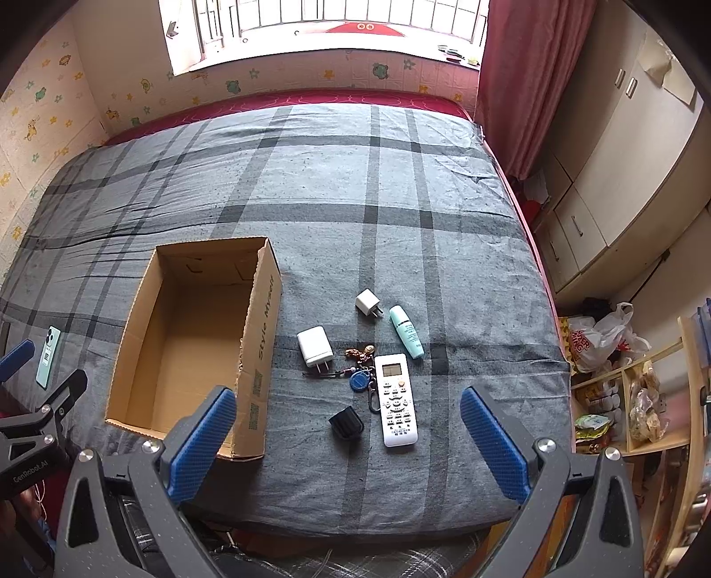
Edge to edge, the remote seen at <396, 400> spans 4.8 centimetres.
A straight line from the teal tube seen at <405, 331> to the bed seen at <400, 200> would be 31.3 centimetres long.
